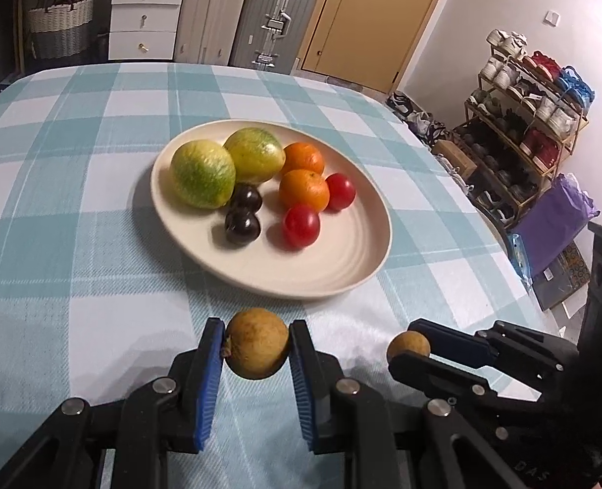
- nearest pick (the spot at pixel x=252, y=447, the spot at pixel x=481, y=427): the spot at pixel x=481, y=427
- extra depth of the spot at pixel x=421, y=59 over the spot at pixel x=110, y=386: 74 in
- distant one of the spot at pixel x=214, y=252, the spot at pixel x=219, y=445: the spot at pixel x=214, y=252
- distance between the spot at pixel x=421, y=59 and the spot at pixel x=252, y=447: 105 in
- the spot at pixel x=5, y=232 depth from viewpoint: 6 in
